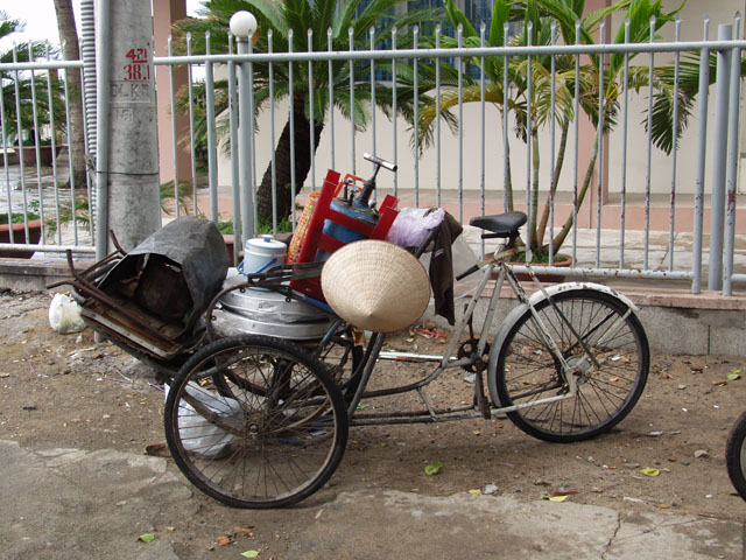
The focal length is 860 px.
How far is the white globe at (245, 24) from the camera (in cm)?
560.2
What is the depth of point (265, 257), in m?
3.861
